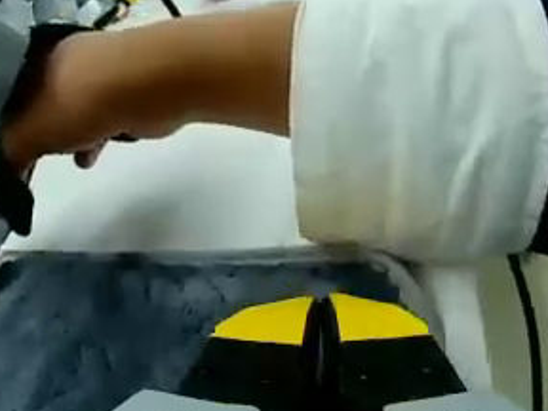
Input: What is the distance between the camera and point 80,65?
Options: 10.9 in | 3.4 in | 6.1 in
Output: 6.1 in
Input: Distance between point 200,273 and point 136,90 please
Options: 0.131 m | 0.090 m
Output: 0.090 m
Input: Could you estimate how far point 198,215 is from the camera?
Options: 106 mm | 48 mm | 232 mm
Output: 232 mm
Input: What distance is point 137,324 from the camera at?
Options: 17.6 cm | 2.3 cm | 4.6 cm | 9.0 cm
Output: 17.6 cm
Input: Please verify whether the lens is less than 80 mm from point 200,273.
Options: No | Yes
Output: No
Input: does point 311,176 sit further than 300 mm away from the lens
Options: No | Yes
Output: No
